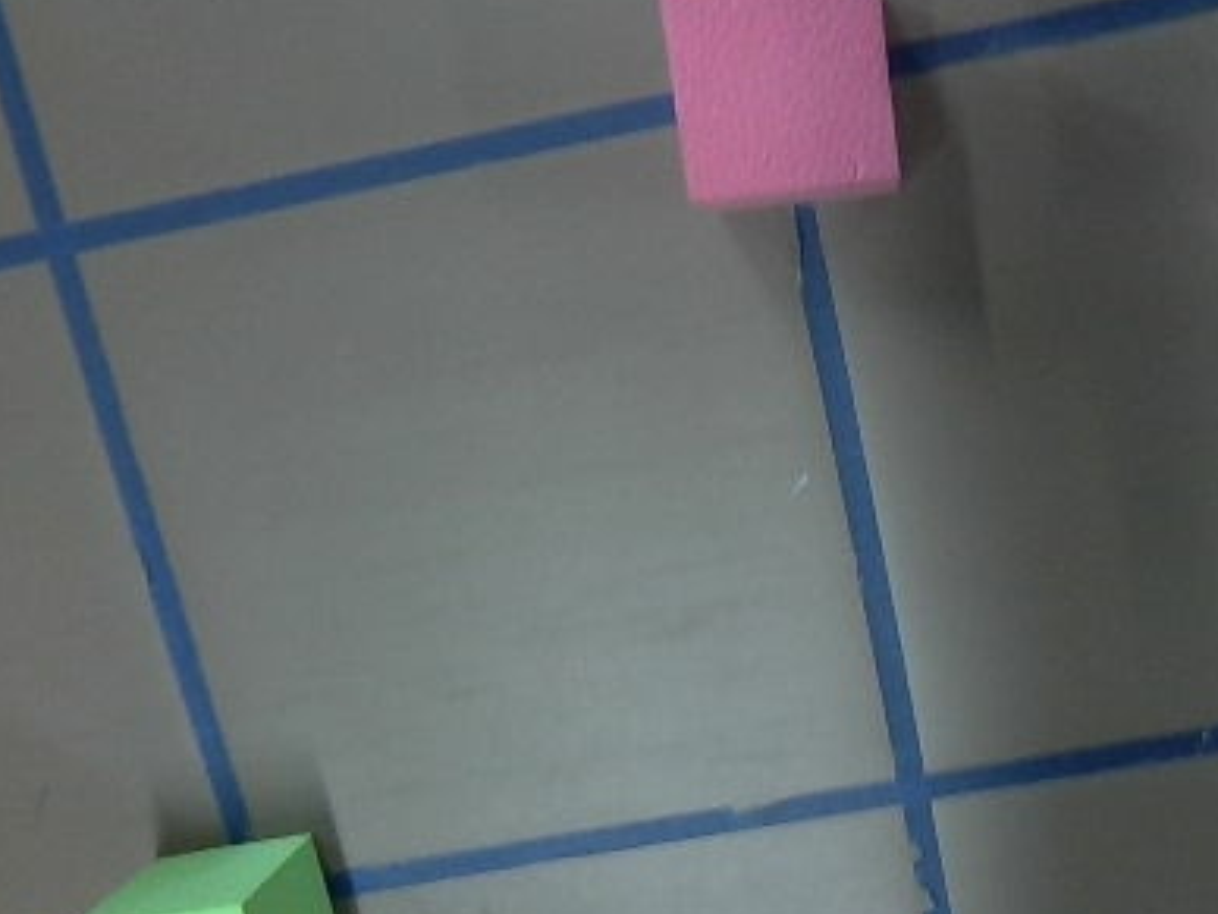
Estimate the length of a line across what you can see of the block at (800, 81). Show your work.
Actual span ≈ 5.8 cm
Edges: (676, 98), (887, 70)
Span in pixels = sqrt((887 - 676)^2 + (98 - 70)^2) = 213 px
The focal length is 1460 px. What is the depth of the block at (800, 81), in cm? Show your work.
Depth = focal length * actual span / span in pixels = 1460 * 5.8 / 213 = 39.8 cm
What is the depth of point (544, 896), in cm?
52.3
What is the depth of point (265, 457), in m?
0.491
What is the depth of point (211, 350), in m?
0.483
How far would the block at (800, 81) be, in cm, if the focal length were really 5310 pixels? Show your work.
Depth = focal length * actual span / span in pixels = 5310 * 5.8 / 213 = 144.6 cm
